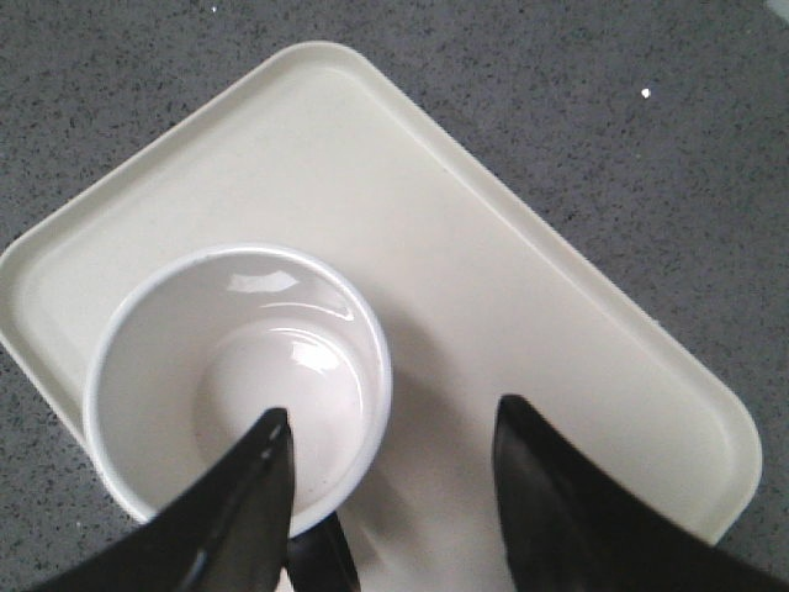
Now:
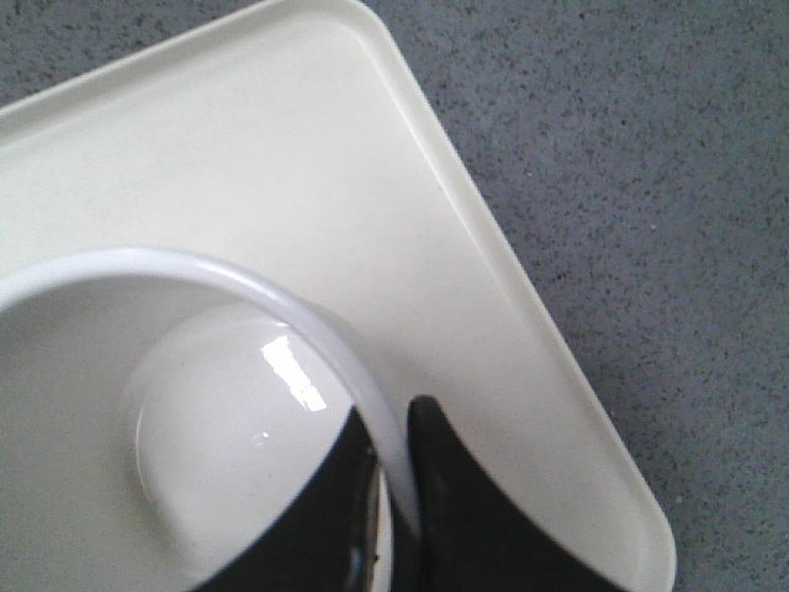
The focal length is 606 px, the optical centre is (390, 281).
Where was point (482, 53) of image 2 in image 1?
[448, 60]
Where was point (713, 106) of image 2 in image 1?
[656, 50]
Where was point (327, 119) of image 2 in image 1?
[336, 141]
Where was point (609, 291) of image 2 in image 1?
[617, 218]
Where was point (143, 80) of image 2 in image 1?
[182, 149]
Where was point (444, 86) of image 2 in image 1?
[424, 93]
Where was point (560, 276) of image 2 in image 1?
[570, 217]
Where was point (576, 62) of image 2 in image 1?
[528, 46]
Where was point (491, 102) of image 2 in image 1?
[467, 95]
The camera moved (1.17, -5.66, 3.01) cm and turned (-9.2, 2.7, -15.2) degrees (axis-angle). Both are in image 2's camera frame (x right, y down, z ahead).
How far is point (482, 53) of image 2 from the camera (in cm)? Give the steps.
In image 1: (448, 60)
Lens distortion: small
With the camera's turn undone = (448, 60) rotated by (9.2, -2.7, 15.2) degrees = (496, -34)
Disparity in y = -34 − 53 = -87 px
Pixels from centre = -34 − 281 = -315 px
Depth = (focal length × move down − pixels from centre × move ahead) / disparity = (606 × (-5.66) − (-315) × 3.01) / (-87) = (-3429.96 − (-948.15)) / (-87) = -2481.81 / (-87) = 28.5 cm
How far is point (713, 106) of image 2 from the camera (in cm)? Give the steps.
In image 1: (656, 50)
Lens distortion: small
With the camera's turn undone = (656, 50) rotated by (9.2, -2.7, 15.2) degrees = (706, 19)
Disparity in y = 19 − 106 = -87 px
Pixels from centre = 19 − 281 = -262 px
Depth = (focal length × move down − pixels from centre × move ahead) / disparity = (606 × (-5.66) − (-262) × 3.01) / (-87) = (-3429.96 − (-788.62)) / (-87) = -2641.34 / (-87) = 30.4 cm
